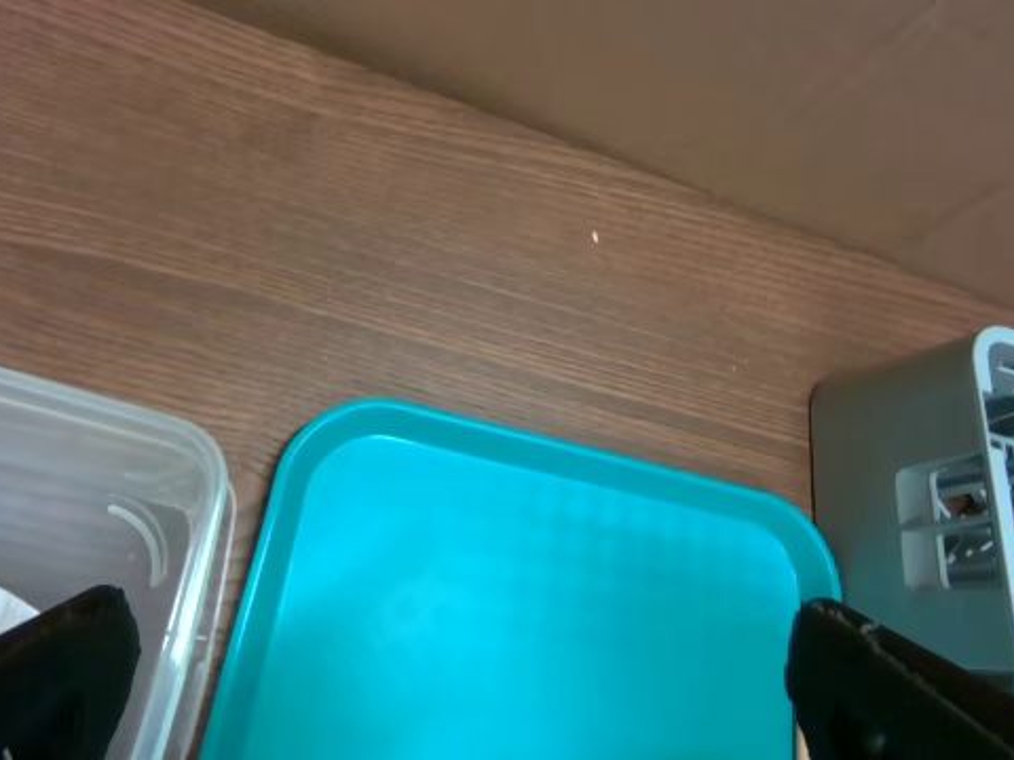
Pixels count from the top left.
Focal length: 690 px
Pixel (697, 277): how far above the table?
It's 0.000 metres up.
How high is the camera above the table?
It's 0.326 metres up.
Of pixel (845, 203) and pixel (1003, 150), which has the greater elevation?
Pixel (1003, 150) is higher.
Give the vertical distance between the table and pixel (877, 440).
It's 0.045 metres up.
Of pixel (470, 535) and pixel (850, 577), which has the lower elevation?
Pixel (470, 535) is lower.
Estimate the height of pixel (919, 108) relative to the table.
Its height is 0.113 metres.
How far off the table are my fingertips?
The drop is 0.229 metres.
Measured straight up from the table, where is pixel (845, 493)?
It's 0.023 metres up.
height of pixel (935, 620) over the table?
It's 0.069 metres up.
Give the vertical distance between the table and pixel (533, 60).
Its height is 0.047 metres.
